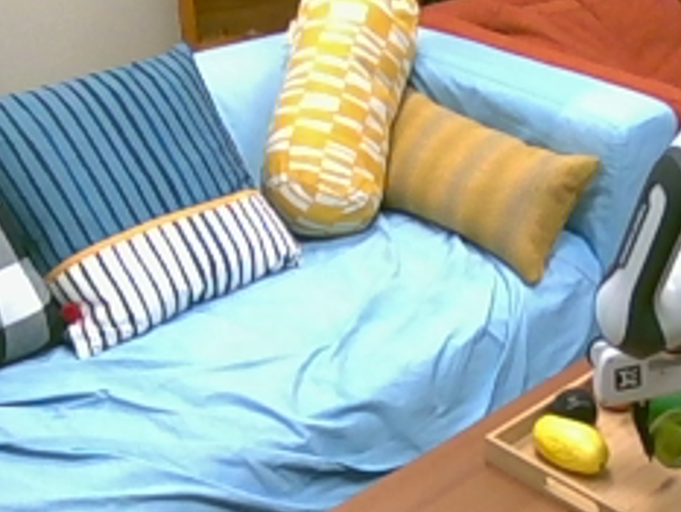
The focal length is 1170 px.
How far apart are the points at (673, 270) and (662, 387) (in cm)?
28.6
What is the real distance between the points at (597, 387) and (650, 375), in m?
0.063
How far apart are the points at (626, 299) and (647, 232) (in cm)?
8.2
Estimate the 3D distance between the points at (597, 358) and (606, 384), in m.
0.033
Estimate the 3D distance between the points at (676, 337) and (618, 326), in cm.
6.0
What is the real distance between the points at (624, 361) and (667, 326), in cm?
18.5
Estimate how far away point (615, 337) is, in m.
1.201
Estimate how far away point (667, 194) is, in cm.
107.3
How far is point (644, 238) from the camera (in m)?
1.118
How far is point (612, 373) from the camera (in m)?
1.357
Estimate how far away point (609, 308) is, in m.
1.194
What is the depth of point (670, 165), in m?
1.061
